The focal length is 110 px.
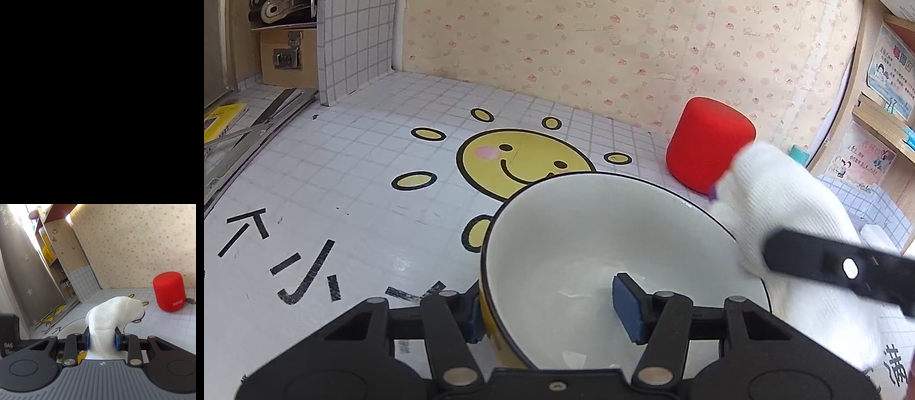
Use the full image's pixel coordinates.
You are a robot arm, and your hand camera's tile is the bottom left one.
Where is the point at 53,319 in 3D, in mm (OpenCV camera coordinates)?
(-216, 83, 515)

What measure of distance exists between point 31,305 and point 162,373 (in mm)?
691

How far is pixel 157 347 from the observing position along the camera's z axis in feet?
0.22

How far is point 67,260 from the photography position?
1.626 ft

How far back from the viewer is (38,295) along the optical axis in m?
0.60

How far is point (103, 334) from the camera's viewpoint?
107 mm

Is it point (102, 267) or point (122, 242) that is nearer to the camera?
point (122, 242)

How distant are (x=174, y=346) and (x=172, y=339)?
14.0cm

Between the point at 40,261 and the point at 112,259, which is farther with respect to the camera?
the point at 40,261

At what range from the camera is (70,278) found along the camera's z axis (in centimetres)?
50.9

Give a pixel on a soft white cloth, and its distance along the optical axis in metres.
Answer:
[110, 315], 0.125 metres

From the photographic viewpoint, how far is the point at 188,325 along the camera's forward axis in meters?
0.17

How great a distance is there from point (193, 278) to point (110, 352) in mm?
325

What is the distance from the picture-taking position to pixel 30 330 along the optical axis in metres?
0.56

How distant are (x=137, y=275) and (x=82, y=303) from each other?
29.0 cm

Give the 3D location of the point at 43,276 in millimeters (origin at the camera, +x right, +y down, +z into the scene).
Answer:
(-333, -152, 612)

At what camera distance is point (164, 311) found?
0.803ft

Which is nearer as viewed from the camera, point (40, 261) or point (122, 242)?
point (122, 242)
